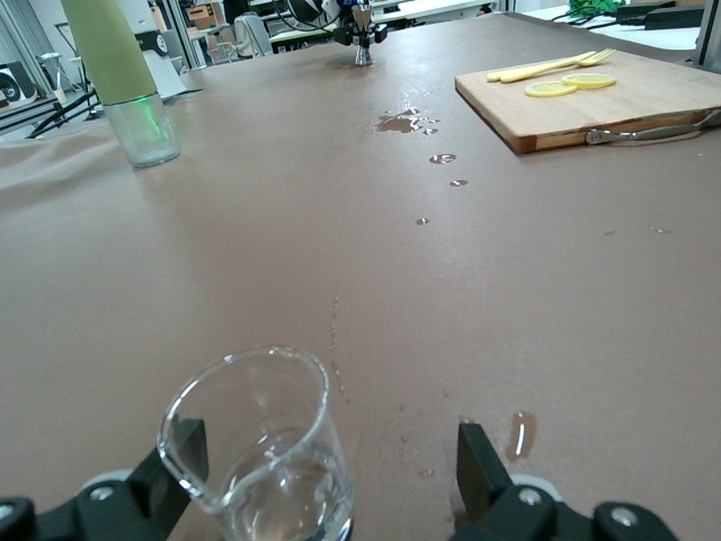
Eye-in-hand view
Depth of the surface at (x=202, y=282) from the viewer? Measure in centimetres. -> roughly 30.0 centimetres
Where along the depth axis is the surface at (x=184, y=206), counting from the camera? Measure in centimetres. -> roughly 43.2 centimetres
Now find how far the surface at (x=109, y=88) is from the surface at (x=202, y=282). Measure in centimetres. -> roughly 39.0 centimetres
How far into the scene is the surface at (x=590, y=18), counting from the camera? Measure in centimetres. -> roughly 105.6 centimetres
depth of the surface at (x=590, y=206)
Measure in centimetres. -> roughly 30.0 centimetres
Tell me which of the surface at (x=543, y=370) and the surface at (x=109, y=88) sits nearer to the lens. -> the surface at (x=543, y=370)
Determine whether the surface at (x=675, y=424) is positioned at a distance of less than 11 centimetres from the camera. Reply YES or NO. -> NO
